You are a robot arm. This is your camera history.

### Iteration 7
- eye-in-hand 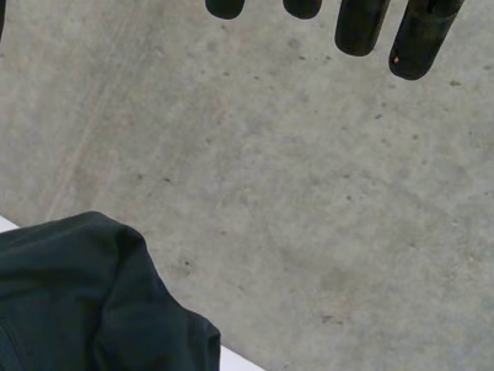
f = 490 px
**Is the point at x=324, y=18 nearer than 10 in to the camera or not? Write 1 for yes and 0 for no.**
0

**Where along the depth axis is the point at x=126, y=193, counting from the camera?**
The point at x=126, y=193 sits about 26.2 in away.

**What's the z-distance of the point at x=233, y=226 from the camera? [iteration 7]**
Close to 25.8 in.

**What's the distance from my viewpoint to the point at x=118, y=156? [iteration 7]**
Its depth is about 26.0 in.


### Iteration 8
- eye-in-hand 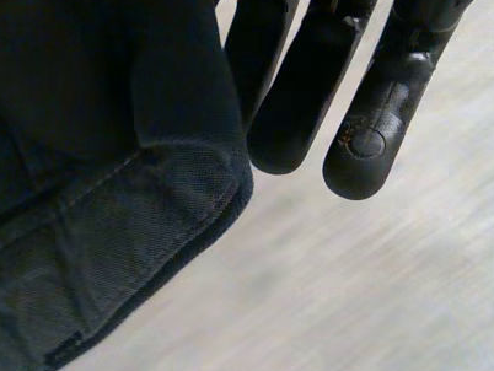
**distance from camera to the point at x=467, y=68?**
Looks like 23.4 in.

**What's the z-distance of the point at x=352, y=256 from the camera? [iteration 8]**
The camera is 21.2 in from the point at x=352, y=256.

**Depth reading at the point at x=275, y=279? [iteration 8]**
Depth: 20.8 in.

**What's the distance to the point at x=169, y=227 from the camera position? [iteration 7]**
Close to 26.2 in.

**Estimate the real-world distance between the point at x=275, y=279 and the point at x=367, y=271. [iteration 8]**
Roughly 3.9 in.

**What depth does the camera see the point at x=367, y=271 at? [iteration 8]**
I'd say 21.1 in.

